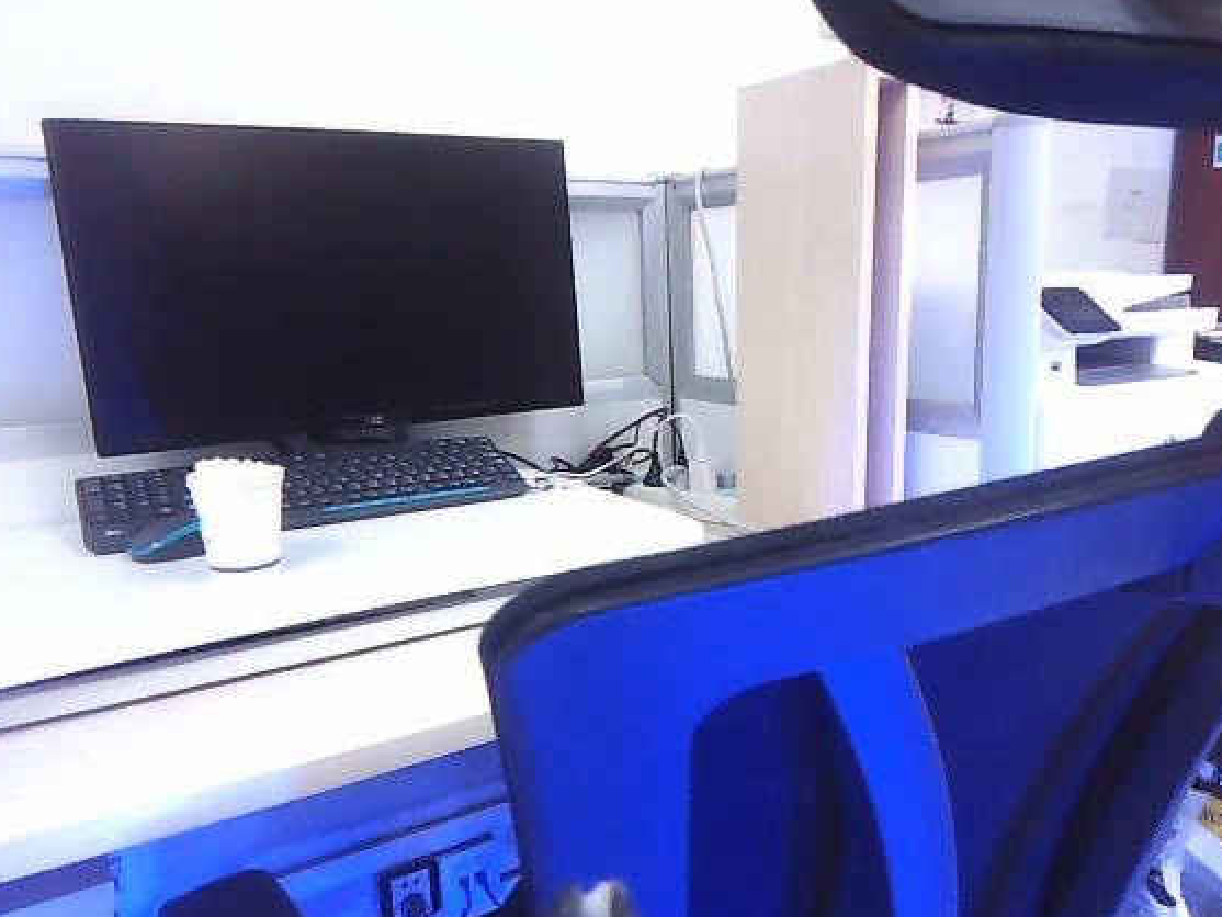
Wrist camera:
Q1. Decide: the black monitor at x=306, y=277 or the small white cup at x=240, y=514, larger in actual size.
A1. the black monitor

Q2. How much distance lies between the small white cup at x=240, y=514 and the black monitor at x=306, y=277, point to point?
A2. ~0.388 meters

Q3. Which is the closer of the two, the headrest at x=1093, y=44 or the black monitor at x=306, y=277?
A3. the headrest

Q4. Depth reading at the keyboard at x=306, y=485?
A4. ~1.117 meters

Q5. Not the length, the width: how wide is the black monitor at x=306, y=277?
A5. ~0.341 meters

